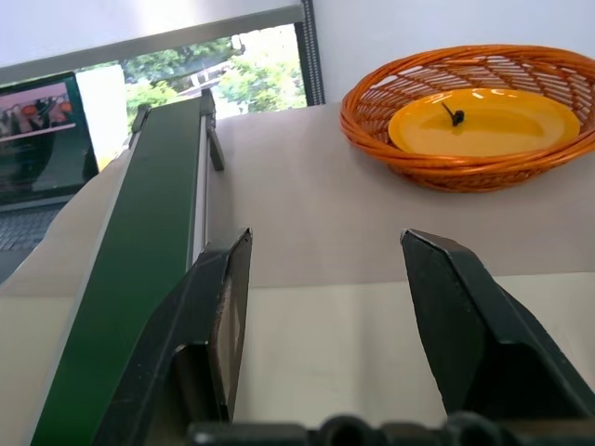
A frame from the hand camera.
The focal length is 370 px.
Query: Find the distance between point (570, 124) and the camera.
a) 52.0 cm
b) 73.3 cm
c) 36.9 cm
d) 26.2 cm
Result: c
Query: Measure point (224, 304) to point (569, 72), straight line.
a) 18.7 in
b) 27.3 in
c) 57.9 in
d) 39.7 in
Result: a
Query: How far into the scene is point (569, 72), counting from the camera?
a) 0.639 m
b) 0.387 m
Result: b
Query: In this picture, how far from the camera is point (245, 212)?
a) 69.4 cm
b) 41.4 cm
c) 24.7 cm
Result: b
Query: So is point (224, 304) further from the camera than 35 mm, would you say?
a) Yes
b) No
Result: a
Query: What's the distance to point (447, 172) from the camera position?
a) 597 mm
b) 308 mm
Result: b
